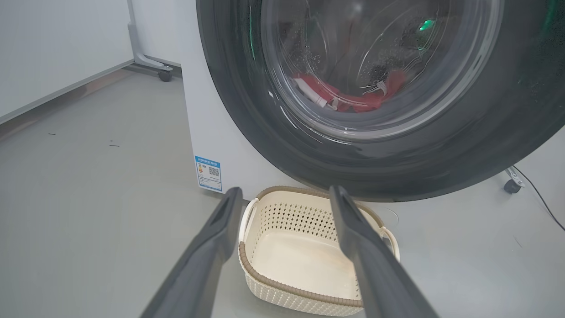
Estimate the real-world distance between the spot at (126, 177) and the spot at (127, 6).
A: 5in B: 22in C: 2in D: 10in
B
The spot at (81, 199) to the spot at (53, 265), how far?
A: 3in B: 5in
B
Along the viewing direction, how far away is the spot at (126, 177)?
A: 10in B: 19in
B
